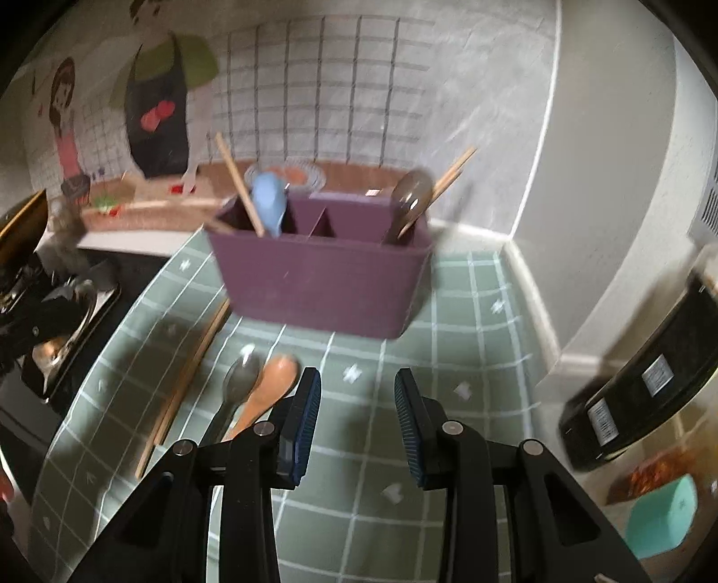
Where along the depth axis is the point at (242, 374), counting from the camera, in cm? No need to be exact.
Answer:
22 cm
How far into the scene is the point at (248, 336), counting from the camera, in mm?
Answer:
256 mm
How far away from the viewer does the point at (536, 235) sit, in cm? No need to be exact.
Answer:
26 cm
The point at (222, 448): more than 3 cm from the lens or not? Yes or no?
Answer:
yes
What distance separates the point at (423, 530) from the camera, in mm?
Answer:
141 mm
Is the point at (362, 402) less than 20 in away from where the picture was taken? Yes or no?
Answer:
yes
